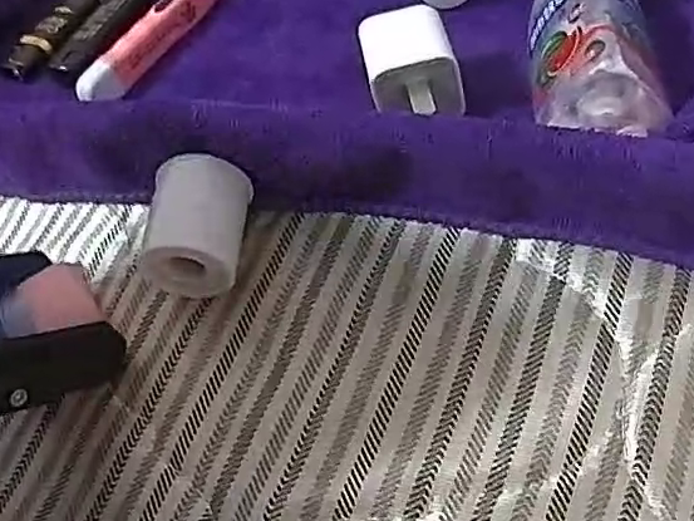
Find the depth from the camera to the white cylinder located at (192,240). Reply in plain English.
Close to 0.198 m.

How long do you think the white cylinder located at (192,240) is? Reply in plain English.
Approximately 0.041 m.

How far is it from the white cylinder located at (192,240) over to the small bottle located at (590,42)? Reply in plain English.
Looks like 0.117 m.

